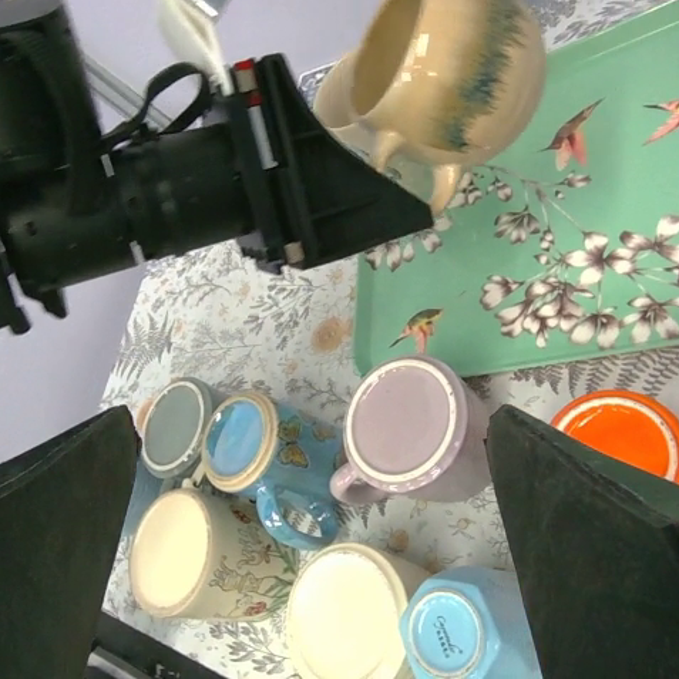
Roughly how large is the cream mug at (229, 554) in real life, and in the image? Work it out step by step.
Physical size ≈ 13.9 cm
Edge pixels: (131, 549), (293, 558)
Apparent size = √((293 − 131)² + (558 − 549)²) = 162 px
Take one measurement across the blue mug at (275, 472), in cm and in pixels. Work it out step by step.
Physical size ≈ 8.8 cm
Edge pixels: (258, 513), (302, 413)
Apparent size = √((302 − 258)² + (513 − 413)²) = 109 px
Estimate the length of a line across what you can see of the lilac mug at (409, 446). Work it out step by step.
Physical size ≈ 10.1 cm
Edge pixels: (408, 356), (410, 496)
Apparent size = √((410 − 408)² + (496 − 356)²) = 140 px
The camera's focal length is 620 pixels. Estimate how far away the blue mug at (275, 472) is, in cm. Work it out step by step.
Depth = focal length × physical size ÷ apparent size = 620 × 8.8 ÷ 109 = 50.1 cm
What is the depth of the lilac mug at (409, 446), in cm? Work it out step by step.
Depth = focal length × physical size ÷ apparent size = 620 × 10.1 ÷ 140 = 44.7 cm
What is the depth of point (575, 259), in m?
0.49
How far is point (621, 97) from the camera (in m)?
0.52
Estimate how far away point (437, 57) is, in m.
0.29
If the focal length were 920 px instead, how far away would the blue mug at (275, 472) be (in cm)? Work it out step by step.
Depth = focal length × physical size ÷ apparent size = 920 × 8.8 ÷ 109 = 74.3 cm
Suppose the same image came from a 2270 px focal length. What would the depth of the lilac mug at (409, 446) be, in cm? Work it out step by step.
Depth = focal length × physical size ÷ apparent size = 2270 × 10.1 ÷ 140 = 163.8 cm
